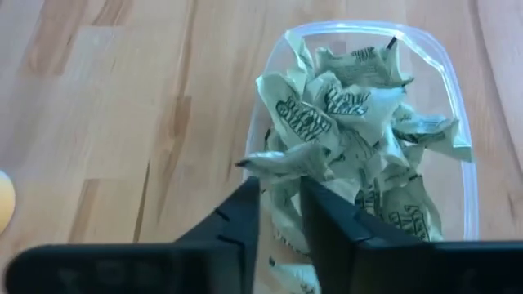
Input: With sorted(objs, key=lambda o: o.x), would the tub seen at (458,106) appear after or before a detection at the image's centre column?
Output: after
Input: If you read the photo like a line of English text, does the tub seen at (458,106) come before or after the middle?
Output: after
